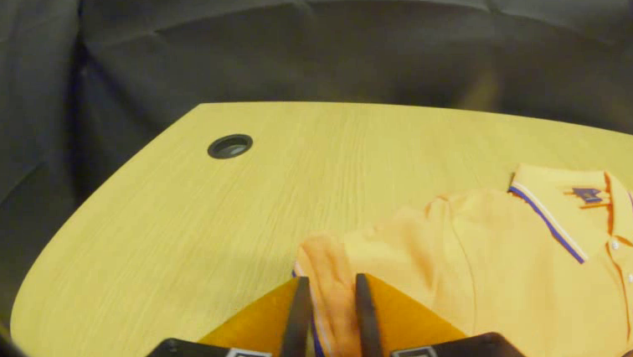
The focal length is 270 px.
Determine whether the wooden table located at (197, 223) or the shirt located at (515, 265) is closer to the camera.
Weighing the wooden table located at (197, 223) against the shirt located at (515, 265) for camera distance, the nearer is the shirt.

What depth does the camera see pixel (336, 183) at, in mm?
The depth of pixel (336, 183) is 241 millimeters.

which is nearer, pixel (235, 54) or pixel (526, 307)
Of pixel (235, 54) and pixel (526, 307), the lower depth value goes to pixel (526, 307).

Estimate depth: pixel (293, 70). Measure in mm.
Along the camera's viewing axis, pixel (293, 70) is 438 millimeters out.

